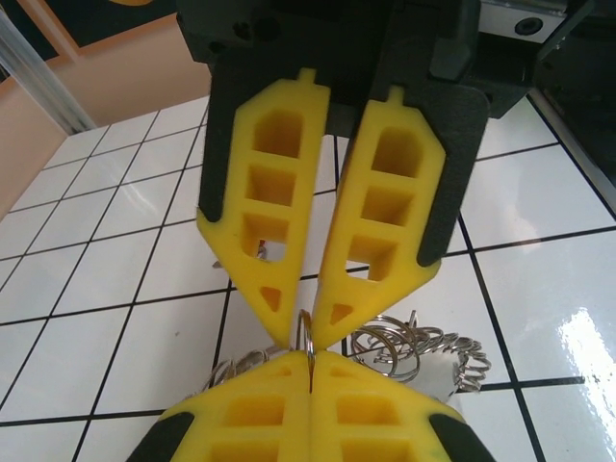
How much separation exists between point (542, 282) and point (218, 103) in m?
0.25

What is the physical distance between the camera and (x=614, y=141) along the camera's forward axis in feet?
0.99

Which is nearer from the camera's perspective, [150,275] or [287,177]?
[287,177]

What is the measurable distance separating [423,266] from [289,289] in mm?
31

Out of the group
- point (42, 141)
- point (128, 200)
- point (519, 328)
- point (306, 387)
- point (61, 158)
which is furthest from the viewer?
point (42, 141)

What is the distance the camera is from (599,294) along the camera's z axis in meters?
0.24

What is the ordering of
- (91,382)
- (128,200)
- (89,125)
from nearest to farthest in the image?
(91,382) < (128,200) < (89,125)

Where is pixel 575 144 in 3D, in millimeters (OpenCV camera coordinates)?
(229, -75, 321)

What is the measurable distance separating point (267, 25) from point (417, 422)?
0.09 metres

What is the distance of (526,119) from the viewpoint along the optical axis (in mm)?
360

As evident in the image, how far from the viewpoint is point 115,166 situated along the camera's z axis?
21.80 inches

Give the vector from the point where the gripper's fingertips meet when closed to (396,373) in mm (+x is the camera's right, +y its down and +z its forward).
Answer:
(53, 51, 137)

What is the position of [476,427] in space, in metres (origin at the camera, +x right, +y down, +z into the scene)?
(0.095, 0.108, 0.210)

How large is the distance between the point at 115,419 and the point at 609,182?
41.4cm

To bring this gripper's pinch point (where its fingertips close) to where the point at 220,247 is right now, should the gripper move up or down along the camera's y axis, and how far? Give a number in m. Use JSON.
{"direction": "up", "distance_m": 0.031}

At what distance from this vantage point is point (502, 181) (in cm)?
31.9

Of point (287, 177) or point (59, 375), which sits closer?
point (287, 177)

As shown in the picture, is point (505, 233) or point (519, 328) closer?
point (519, 328)

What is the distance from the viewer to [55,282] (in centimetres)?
41.4

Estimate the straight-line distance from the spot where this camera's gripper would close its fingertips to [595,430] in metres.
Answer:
0.19

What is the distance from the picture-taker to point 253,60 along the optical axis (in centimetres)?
8.4

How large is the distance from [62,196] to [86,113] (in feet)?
0.92

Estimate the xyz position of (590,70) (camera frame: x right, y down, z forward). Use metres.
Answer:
(0.239, -0.136, 0.317)

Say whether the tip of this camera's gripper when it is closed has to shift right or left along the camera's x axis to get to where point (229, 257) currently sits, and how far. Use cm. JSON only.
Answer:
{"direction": "left", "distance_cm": 1.9}

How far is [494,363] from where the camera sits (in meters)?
0.23

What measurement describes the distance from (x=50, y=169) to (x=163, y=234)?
351 mm

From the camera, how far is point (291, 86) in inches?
3.28
